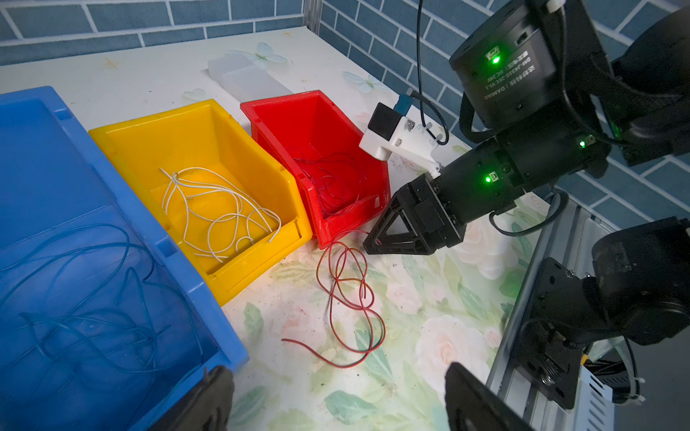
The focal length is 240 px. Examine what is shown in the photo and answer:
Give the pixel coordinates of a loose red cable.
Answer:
(347,291)

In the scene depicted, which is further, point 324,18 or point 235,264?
point 324,18

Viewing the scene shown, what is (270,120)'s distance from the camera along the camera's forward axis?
0.307 metres

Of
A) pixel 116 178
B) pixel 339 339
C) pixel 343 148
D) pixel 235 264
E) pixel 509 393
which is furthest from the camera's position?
pixel 343 148

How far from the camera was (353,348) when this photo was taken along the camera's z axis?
0.795 feet

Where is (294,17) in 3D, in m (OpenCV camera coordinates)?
(-0.109, -0.511, 0.618)

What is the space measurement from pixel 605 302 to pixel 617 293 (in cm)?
1.7

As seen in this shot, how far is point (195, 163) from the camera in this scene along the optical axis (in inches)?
11.54

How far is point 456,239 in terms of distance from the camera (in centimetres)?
21.3

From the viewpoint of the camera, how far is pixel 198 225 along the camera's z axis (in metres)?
0.267

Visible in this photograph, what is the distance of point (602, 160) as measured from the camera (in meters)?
0.164

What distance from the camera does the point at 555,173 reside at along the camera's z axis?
17.4 cm

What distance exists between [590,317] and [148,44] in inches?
30.22

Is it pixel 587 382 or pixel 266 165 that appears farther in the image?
pixel 587 382

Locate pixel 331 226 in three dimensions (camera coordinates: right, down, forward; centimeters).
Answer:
(-0.7, -0.4, 26.1)

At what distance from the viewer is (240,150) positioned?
267 millimetres

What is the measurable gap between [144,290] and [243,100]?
30.7cm

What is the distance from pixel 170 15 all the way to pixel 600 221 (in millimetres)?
893
